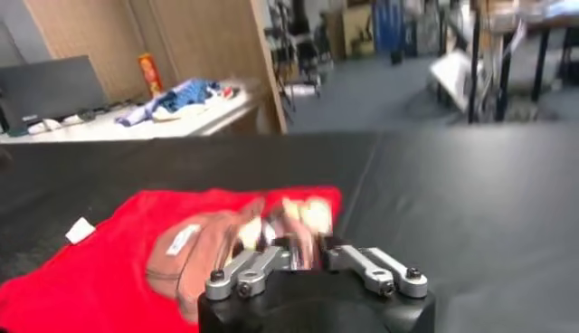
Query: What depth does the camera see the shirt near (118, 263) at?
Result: 1 ft.
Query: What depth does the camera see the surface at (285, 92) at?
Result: 15 ft.
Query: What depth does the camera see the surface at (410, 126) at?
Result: 8 ft.
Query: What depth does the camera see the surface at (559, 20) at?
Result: 4 ft.
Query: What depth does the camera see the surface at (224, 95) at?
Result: 4 ft.
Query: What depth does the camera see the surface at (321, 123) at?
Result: 10 ft.
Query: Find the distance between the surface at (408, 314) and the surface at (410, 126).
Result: 9 ft.
